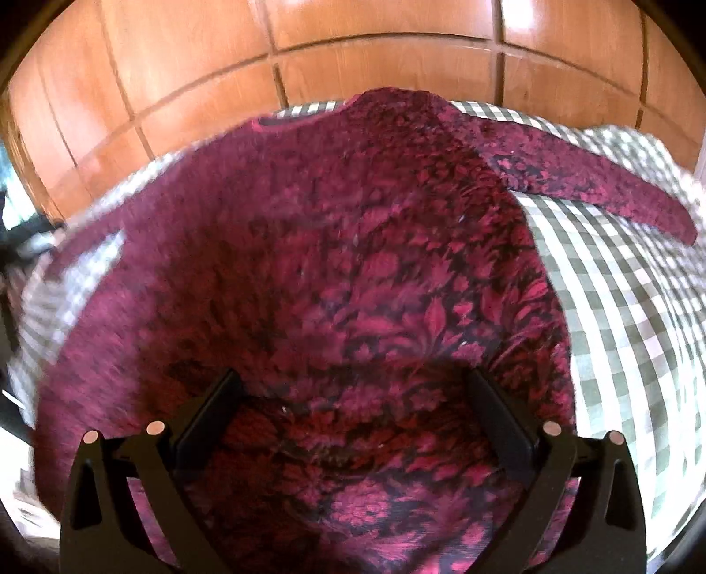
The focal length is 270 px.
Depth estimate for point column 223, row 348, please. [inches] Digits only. 5.3
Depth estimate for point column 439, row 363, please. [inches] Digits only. 4.9
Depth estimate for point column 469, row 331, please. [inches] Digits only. 5.0
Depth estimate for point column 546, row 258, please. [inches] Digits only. 5.7
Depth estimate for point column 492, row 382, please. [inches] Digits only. 3.7
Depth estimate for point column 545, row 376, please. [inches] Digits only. 3.9
